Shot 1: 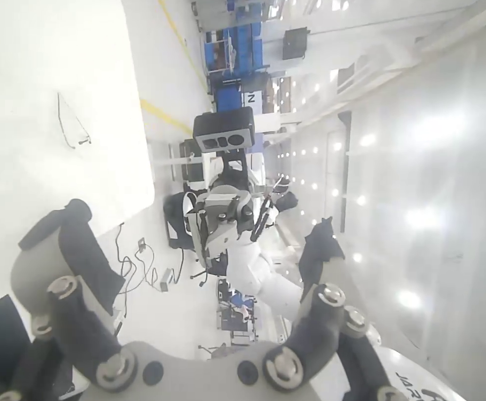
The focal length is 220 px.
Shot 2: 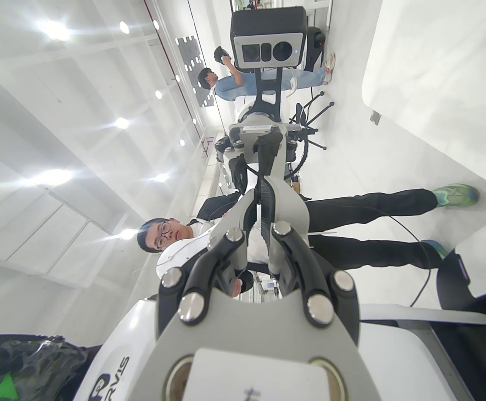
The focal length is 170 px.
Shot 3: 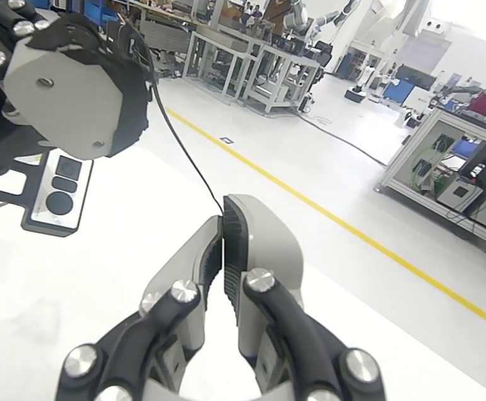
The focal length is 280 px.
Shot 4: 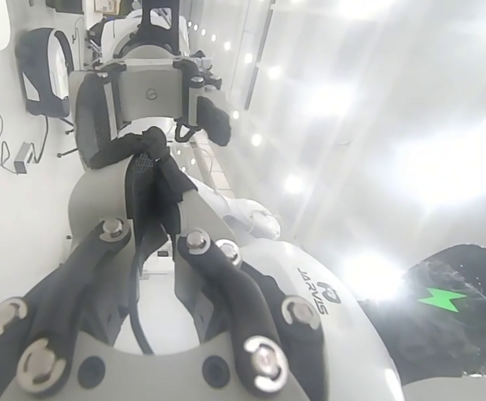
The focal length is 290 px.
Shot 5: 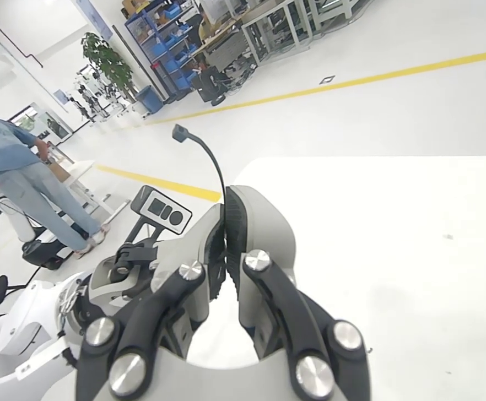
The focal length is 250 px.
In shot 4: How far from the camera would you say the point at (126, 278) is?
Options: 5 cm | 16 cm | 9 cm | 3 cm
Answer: 9 cm
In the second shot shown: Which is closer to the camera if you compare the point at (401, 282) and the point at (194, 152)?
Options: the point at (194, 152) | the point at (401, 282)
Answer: the point at (401, 282)
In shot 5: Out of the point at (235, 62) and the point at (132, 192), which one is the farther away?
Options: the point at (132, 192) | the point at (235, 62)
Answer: the point at (235, 62)
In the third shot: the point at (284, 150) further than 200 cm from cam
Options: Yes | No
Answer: Yes
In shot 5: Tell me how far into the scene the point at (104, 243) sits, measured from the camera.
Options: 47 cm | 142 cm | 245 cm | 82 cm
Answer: 245 cm
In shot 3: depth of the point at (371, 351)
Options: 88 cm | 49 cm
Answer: 49 cm
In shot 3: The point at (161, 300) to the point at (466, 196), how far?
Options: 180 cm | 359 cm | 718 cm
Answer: 359 cm
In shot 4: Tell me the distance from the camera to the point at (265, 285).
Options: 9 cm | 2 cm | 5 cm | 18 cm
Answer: 9 cm
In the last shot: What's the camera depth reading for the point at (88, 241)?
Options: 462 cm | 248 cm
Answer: 248 cm
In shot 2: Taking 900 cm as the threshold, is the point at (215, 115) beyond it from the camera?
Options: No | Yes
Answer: No
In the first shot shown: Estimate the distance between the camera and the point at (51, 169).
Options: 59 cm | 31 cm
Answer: 31 cm
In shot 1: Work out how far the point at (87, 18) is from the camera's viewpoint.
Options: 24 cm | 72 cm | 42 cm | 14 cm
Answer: 42 cm
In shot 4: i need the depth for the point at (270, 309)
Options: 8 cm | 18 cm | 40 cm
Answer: 8 cm
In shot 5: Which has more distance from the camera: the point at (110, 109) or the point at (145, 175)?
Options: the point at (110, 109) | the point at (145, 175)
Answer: the point at (110, 109)
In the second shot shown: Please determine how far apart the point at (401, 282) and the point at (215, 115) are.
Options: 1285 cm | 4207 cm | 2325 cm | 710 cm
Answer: 710 cm
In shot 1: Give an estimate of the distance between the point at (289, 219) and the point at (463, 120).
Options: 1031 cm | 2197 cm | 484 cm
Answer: 484 cm
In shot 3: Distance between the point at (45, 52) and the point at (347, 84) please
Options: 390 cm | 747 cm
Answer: 747 cm
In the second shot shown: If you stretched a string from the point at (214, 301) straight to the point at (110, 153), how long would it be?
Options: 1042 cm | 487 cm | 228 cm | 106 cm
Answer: 487 cm
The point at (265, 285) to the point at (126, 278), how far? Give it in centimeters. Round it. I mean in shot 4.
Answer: 4 cm
